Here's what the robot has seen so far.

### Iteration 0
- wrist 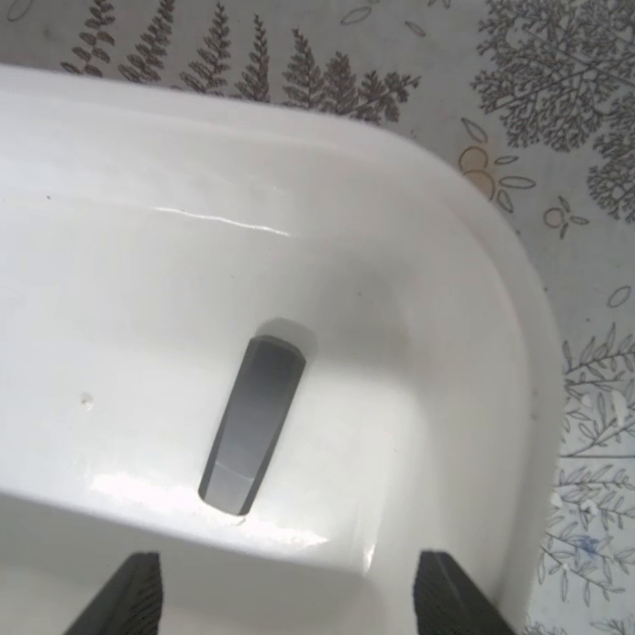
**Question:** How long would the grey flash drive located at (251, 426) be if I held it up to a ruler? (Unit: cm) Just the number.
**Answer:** 5.9


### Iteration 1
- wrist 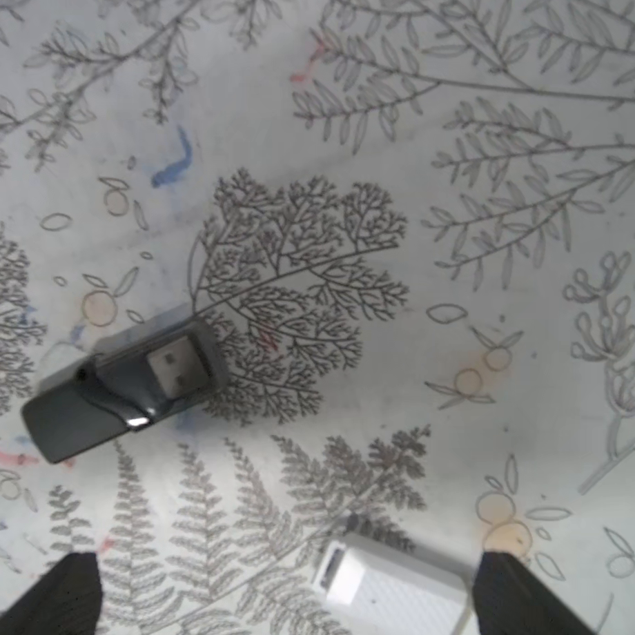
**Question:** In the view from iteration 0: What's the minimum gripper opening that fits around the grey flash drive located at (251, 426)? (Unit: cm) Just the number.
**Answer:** 1.9

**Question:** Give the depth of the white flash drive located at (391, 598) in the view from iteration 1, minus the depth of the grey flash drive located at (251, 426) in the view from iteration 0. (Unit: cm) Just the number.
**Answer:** -2.1

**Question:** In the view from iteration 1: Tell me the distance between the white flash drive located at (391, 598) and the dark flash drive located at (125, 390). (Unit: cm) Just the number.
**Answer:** 9.0

